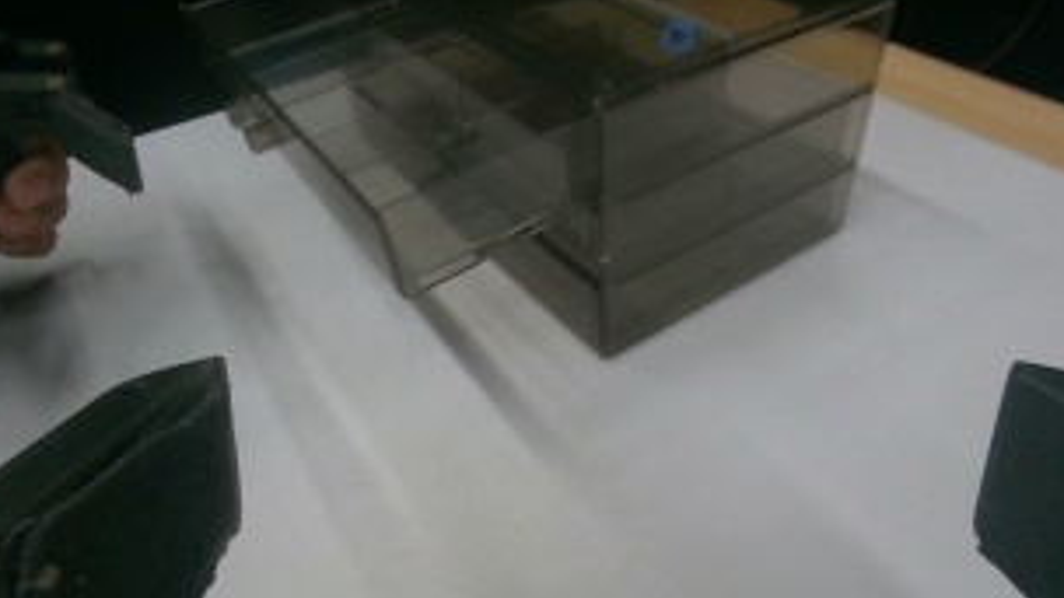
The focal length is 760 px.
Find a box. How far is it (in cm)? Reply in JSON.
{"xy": [530, 145], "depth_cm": 22.3}
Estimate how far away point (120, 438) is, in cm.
6.8
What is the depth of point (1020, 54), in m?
1.306
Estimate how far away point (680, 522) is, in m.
0.241
